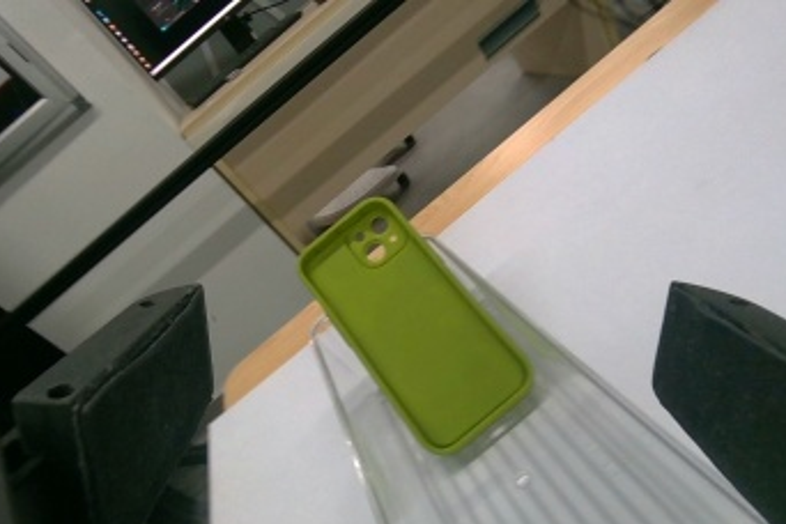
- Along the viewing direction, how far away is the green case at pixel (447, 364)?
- The camera is 28.8 cm from the green case at pixel (447, 364).
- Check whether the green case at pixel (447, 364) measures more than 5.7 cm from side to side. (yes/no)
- Yes
